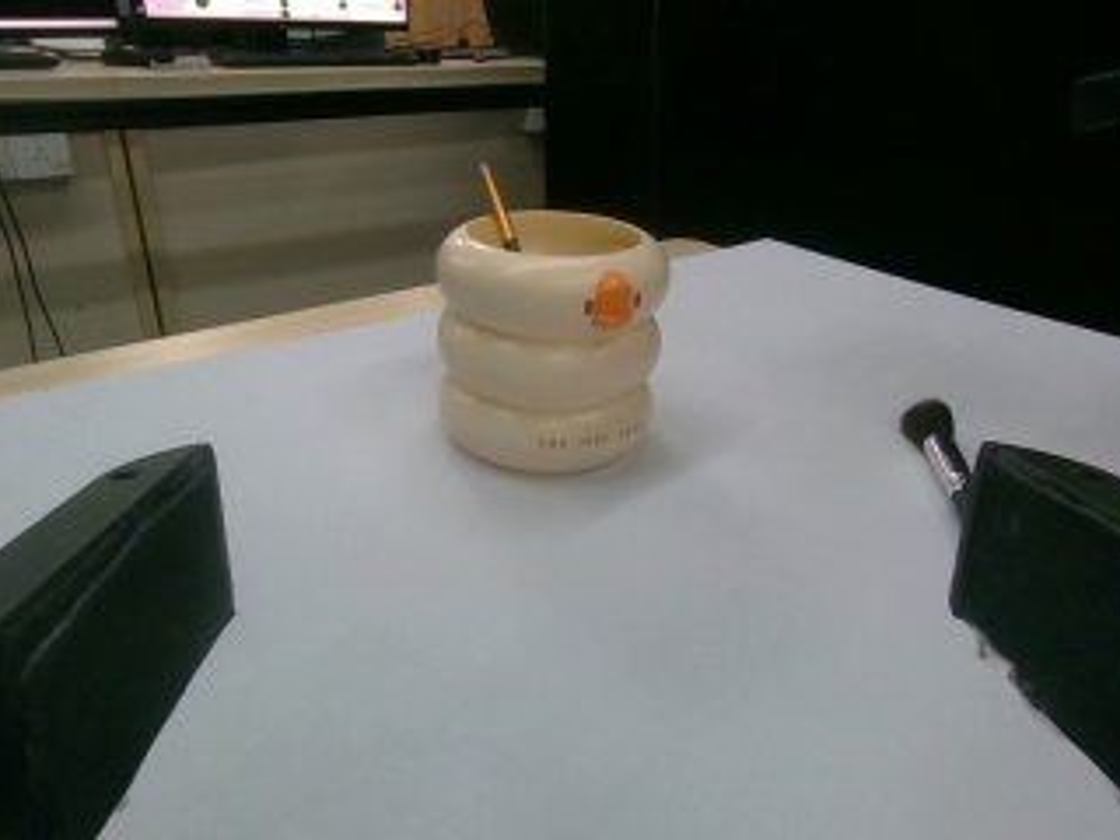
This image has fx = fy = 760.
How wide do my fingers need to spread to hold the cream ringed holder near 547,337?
about 9.6 cm
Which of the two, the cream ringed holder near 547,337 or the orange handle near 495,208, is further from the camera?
the orange handle
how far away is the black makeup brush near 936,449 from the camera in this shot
about 35.6 cm
